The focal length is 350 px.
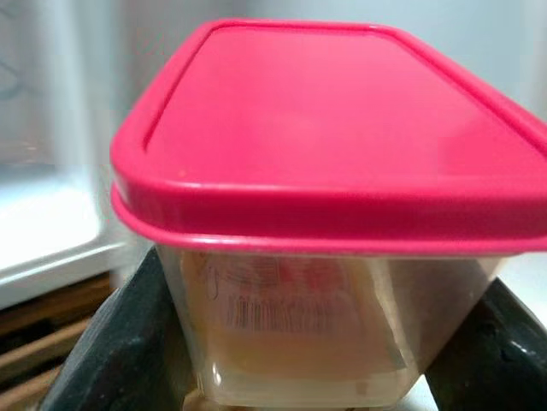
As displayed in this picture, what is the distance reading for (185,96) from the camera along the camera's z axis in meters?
0.062

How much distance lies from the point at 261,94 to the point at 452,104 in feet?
0.115

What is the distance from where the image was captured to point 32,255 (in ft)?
0.813

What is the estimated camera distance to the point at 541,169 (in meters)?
0.053

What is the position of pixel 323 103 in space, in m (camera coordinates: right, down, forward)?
(0.009, -0.018, 0.063)

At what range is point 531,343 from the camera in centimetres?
5.6

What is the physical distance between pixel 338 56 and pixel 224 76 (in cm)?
2.8

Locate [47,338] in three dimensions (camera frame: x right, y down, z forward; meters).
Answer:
(-0.150, 0.091, 0.230)

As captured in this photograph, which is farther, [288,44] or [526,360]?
[288,44]

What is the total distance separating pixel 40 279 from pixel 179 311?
8.85 inches

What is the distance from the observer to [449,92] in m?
0.066

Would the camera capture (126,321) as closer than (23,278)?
Yes

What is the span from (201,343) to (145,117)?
0.042 meters

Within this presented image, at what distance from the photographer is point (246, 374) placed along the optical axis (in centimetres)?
7.2

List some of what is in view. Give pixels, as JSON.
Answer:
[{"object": "clear plastic container", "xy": [291, 343]}]

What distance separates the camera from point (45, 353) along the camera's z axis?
8.88 inches

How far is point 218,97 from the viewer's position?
0.205 feet
